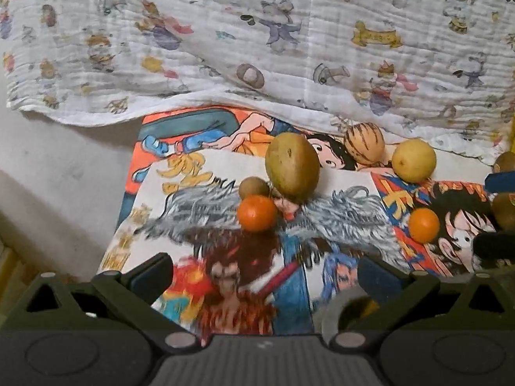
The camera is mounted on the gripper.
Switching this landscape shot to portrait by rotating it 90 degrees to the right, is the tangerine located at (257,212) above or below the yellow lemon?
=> above
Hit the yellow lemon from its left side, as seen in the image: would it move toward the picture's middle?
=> no
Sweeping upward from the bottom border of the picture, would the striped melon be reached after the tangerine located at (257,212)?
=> yes
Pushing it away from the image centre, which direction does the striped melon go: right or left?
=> right
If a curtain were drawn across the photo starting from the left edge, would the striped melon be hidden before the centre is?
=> no
